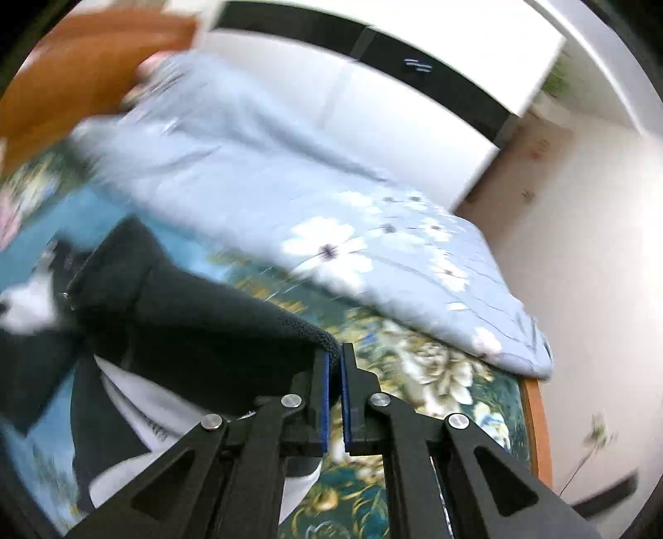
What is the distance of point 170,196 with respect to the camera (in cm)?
47.5

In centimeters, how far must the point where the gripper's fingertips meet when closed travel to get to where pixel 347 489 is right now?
28.9

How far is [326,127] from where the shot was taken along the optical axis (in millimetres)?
1315

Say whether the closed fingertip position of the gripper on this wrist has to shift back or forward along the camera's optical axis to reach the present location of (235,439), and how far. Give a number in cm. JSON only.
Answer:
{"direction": "back", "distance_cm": 6.8}

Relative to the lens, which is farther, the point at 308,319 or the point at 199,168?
the point at 199,168

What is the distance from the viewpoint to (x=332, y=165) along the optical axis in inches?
37.66

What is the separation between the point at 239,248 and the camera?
484 mm

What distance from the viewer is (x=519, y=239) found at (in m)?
1.92

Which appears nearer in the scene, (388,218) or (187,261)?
(187,261)

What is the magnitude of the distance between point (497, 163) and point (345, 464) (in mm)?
3339

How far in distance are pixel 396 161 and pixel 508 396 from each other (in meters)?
1.35

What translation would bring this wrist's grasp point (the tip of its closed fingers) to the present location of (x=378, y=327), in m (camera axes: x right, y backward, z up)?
(0.096, -0.383, -0.051)

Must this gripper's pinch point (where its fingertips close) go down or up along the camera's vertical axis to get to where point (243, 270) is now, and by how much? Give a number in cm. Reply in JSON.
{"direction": "up", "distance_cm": 6.4}

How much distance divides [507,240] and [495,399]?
2.20 m

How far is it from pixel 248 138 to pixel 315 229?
0.52 m

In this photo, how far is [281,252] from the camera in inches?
19.42

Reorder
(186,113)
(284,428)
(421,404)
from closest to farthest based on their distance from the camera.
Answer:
1. (284,428)
2. (421,404)
3. (186,113)

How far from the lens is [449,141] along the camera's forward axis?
122.3 cm

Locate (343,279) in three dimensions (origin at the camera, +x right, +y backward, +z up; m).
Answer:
(0.023, -0.503, 0.010)

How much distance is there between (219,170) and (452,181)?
4.449 ft

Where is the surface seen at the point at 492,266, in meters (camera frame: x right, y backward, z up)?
(0.710, -0.964, 0.081)

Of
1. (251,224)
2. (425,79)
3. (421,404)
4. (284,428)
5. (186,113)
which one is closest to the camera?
(284,428)

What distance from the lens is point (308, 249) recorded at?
1.717 feet

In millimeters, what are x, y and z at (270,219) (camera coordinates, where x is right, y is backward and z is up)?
(-136, -546, 144)

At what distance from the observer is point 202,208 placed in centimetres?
49.1

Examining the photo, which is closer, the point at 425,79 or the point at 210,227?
the point at 210,227

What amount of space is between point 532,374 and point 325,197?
0.81m
